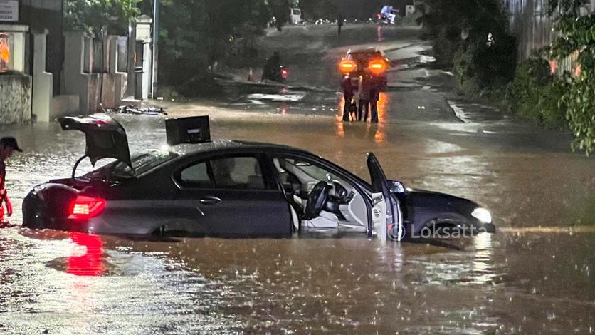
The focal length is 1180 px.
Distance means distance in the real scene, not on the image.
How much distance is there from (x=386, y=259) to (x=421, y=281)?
3.12ft

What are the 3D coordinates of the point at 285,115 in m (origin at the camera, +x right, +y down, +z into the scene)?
(-0.36, -1.50, 34.33)

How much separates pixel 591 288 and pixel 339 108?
28.7m

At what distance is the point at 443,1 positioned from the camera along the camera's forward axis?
50247mm

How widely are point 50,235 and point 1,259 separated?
0.66m

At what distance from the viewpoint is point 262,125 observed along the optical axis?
29507 millimetres

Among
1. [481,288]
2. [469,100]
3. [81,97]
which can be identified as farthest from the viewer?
[469,100]

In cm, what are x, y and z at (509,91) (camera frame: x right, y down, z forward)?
(684, -244, 3812)

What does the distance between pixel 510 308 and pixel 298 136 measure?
16.9 metres

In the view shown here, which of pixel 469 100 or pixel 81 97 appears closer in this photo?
pixel 81 97

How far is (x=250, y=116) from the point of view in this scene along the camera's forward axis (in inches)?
1325

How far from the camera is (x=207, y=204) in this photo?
11.1 metres

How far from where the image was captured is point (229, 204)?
36.9 ft

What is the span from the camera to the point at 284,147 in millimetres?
11530

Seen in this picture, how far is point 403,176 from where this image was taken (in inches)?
737

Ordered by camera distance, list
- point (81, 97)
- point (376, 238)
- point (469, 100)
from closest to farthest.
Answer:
point (376, 238) < point (81, 97) < point (469, 100)

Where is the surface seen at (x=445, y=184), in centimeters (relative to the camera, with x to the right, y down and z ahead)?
(221, 26, 1776)

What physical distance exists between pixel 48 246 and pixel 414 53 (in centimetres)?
5916

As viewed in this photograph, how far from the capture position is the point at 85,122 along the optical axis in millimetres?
11633

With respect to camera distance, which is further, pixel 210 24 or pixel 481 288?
pixel 210 24

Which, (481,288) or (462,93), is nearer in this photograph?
(481,288)

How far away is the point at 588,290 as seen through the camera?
1001 cm

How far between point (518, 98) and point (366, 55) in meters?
5.03
